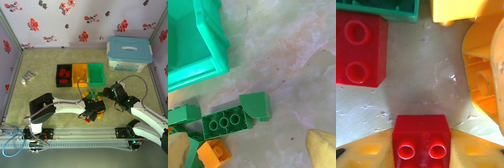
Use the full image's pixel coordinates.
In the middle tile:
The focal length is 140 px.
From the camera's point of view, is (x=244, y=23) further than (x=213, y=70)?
Yes

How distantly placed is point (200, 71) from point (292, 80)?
0.125m

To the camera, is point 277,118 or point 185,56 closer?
point 277,118

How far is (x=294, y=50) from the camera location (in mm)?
189

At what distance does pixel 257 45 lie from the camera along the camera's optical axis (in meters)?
0.209

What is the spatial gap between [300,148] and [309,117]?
36mm

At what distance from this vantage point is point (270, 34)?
206 millimetres

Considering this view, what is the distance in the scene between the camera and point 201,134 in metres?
0.201

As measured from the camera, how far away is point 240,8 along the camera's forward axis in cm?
23.5

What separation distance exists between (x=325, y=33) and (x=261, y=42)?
8.5 cm

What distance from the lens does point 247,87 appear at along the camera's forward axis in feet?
0.649

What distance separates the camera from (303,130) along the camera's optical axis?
0.535 ft

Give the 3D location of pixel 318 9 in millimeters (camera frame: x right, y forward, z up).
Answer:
(92, 192, 103)

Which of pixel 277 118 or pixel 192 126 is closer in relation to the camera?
pixel 277 118

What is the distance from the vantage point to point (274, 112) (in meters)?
0.178

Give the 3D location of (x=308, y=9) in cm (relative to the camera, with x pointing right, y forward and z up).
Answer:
(8.0, 19.6, 10.5)

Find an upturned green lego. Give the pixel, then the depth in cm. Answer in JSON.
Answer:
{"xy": [226, 121], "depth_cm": 18.1}

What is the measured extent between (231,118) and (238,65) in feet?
0.267
